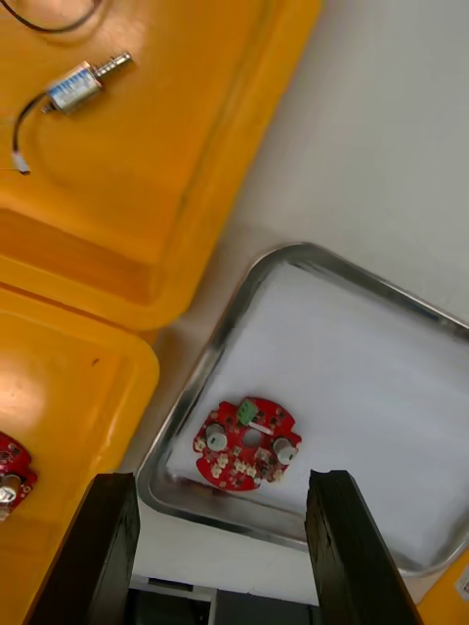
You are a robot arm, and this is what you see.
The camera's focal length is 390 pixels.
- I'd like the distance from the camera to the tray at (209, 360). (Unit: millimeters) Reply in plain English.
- Seen from the camera, the tray at (209, 360) lies at a depth of 277 mm.
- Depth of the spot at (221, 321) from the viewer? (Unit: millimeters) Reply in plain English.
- The distance from the camera to the spot at (221, 321) is 268 mm.
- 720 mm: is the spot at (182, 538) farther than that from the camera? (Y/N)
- N
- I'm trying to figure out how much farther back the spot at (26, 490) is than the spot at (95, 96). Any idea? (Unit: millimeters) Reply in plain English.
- Seen from the camera, the spot at (26, 490) lies further off than the spot at (95, 96) by about 93 mm.
